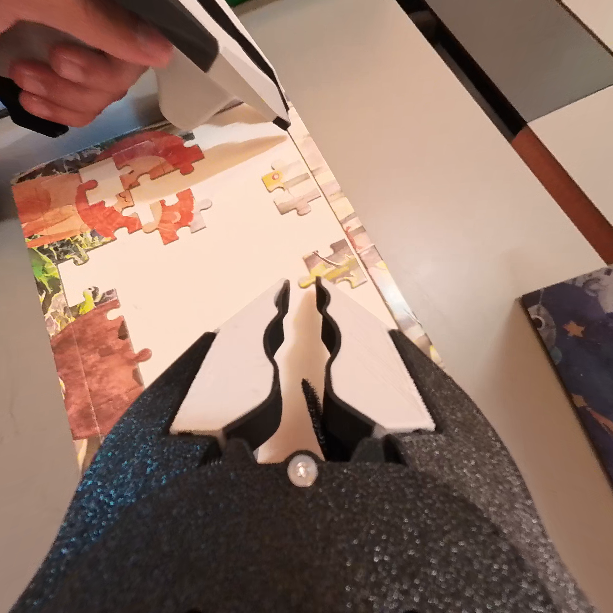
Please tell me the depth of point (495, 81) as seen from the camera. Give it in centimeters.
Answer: Approximately 19.7 centimeters.
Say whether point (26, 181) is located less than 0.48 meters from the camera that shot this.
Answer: yes
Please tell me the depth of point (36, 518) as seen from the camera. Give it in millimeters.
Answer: 143 millimeters.
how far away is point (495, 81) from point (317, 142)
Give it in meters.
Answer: They're about 0.145 meters apart.
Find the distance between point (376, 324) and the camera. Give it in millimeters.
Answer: About 98 millimeters.
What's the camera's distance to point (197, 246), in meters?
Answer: That's 0.177 meters.
